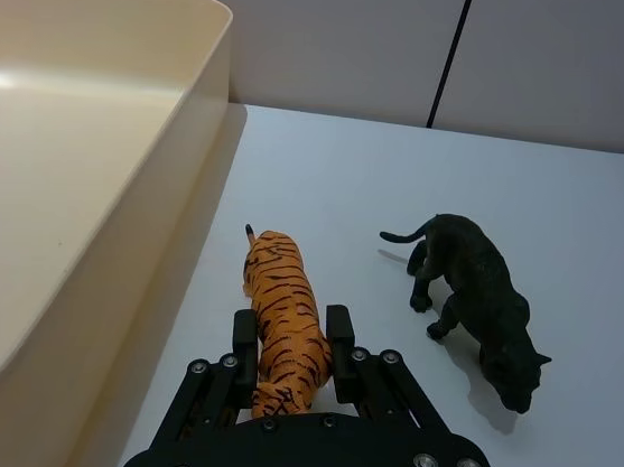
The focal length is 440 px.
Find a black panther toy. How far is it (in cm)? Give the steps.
Pixel: (475, 300)
Edges: (424, 223), (527, 410)
Size in pixels = √((527 − 424)² + (410 − 223)²) = 213 px
Actual size ≈ 8.8 cm
Distance = focal length × actual size / size in pixels = 440 × 8.8 / 213 = 18.2 cm
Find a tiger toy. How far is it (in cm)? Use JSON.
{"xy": [280, 298], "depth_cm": 16.9}
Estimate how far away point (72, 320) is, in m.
0.137
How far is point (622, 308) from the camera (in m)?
0.248
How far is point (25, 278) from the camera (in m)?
0.230
